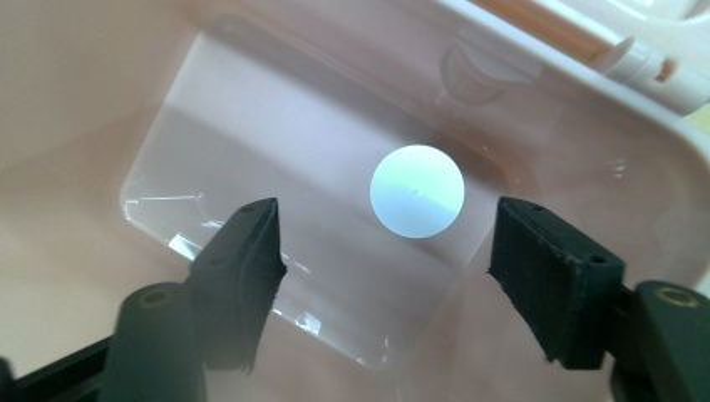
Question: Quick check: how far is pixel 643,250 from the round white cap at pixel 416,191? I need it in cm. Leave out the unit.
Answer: 7.9

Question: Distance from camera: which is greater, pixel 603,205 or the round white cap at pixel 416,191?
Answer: round white cap at pixel 416,191

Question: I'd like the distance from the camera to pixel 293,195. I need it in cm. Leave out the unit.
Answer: 21.5

